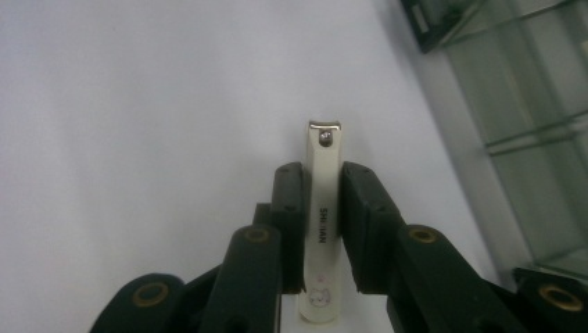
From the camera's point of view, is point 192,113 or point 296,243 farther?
point 192,113

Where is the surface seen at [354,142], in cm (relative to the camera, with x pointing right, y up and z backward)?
(2.5, 1.0, -12.4)

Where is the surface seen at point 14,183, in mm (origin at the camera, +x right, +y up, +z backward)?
(-119, -8, -128)

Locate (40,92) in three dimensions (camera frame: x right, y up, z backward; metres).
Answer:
(-0.111, 0.032, -0.131)

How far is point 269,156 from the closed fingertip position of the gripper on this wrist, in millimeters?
25

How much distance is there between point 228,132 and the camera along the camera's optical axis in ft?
0.415

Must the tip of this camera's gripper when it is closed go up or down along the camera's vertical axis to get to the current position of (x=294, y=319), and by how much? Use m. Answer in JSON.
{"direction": "down", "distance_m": 0.042}

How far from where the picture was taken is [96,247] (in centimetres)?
12.5

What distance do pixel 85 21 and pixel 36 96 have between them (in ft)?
0.129

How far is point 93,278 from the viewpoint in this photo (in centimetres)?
12.4

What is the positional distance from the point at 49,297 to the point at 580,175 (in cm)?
20.3

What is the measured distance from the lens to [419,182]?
12.2cm

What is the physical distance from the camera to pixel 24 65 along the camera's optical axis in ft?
0.435

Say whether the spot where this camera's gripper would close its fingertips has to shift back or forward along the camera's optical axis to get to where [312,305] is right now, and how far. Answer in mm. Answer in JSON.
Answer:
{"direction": "back", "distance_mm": 23}

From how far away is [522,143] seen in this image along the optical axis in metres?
0.112

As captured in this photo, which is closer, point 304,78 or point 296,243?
point 296,243

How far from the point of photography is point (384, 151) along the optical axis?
123 mm

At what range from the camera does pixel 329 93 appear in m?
0.127

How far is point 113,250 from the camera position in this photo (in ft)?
0.408

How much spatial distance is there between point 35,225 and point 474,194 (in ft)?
0.599

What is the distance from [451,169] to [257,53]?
9.4 cm

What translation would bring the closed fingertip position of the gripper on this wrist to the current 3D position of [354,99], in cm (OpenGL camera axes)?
(1.7, 3.5, -1.4)

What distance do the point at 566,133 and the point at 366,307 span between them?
104mm

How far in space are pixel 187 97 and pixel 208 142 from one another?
0.021m
